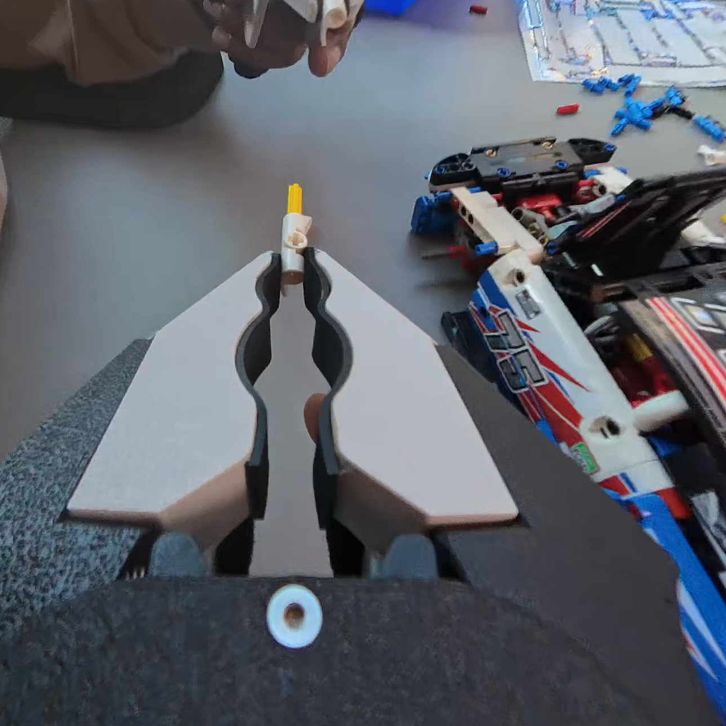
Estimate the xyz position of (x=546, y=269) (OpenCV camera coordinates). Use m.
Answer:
(0.071, -0.040, 0.192)

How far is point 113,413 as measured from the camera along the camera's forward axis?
0.247 ft

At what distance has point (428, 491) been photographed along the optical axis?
0.072 meters

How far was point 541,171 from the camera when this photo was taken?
0.794ft

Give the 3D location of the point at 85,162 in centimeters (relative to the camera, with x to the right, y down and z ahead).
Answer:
(-18.8, -13.7, 26.8)

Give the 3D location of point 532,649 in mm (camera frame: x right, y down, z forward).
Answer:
(17, 29, 55)

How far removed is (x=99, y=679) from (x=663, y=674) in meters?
0.059

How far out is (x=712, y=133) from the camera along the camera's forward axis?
0.320 meters

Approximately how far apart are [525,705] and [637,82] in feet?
1.383

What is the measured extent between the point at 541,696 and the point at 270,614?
0.027 m

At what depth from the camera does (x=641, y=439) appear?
6.40 inches

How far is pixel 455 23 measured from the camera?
15.21 inches

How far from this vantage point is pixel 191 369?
3.34 inches

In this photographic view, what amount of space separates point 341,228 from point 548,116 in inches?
7.34

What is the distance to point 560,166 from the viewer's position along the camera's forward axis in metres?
0.244

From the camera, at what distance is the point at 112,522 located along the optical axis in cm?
6.3
